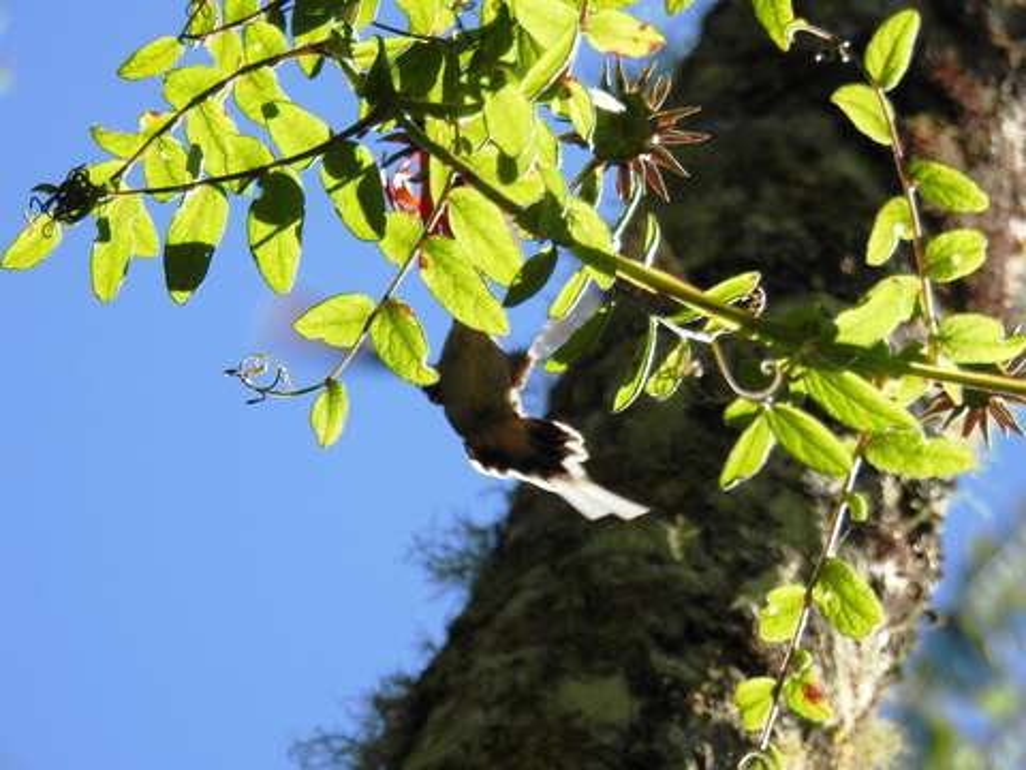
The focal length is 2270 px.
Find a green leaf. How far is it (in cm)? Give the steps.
Location: (278, 227)
Edges: (276, 291), (281, 170)
Apparent span = sqrt((281 - 276)**2 + (291 - 170)**2) = 121 px
Physical span ~ 3.2 cm
Depth = focal length * physical span / apparent span = 2270 * 3.2 / 121 = 60.0 cm
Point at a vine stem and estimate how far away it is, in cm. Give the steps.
Location: (811, 587)
Edges: (759, 749), (866, 435)
Apparent span = sqrt((866 - 759)**2 + (749 - 435)**2) = 332 px
Physical span ~ 9.7 cm
Depth = focal length * physical span / apparent span = 2270 * 9.7 / 332 = 66.3 cm
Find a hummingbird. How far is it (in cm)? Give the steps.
Location: (514, 430)
Edges: (443, 349), (623, 518)
Apparent span = sqrt((623 - 443)**2 + (518 - 349)**2) = 247 px
Physical span ~ 7.7 cm
Depth = focal length * physical span / apparent span = 2270 * 7.7 / 247 = 70.8 cm
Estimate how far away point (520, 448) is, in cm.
71.5
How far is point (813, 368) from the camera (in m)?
0.579
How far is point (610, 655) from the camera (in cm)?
86.5
